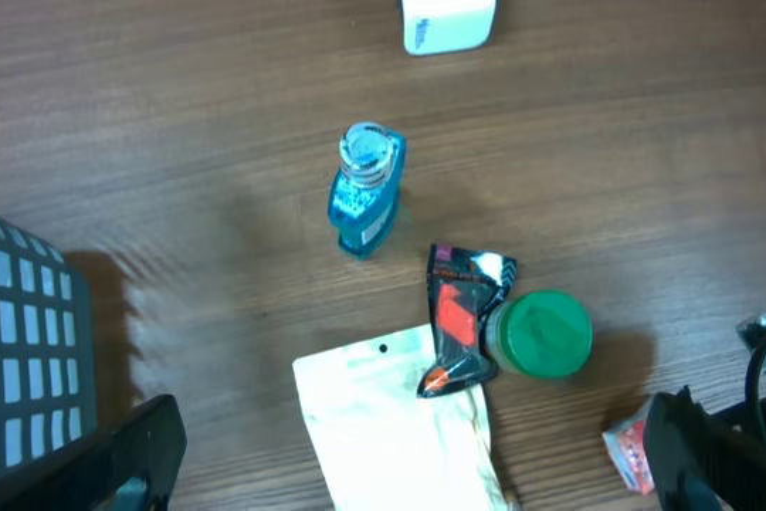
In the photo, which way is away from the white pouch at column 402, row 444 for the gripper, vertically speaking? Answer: up
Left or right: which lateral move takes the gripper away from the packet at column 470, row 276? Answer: left
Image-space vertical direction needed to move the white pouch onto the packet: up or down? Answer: up
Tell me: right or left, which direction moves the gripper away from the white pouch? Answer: right
